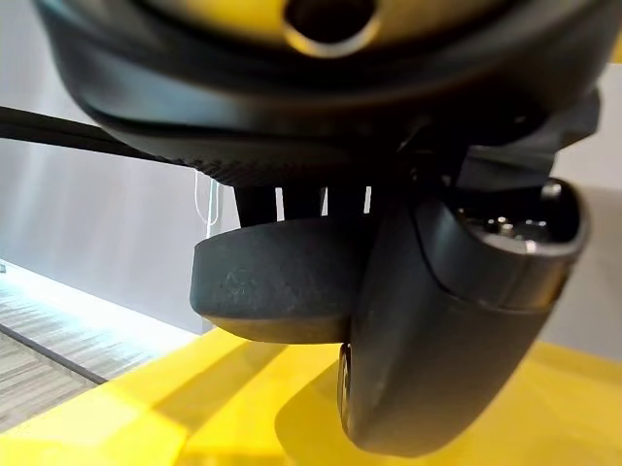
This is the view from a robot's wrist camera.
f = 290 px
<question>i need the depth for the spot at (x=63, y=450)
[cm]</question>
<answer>approx. 12.6cm</answer>
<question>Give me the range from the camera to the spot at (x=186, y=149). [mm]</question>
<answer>approx. 61mm</answer>
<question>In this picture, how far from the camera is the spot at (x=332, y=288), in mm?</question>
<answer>approx. 79mm</answer>
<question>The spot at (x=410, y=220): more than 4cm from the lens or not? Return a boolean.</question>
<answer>true</answer>
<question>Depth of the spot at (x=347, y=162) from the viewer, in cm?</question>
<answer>approx. 6.3cm</answer>
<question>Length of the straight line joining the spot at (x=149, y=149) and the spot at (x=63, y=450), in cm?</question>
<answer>approx. 14.5cm</answer>
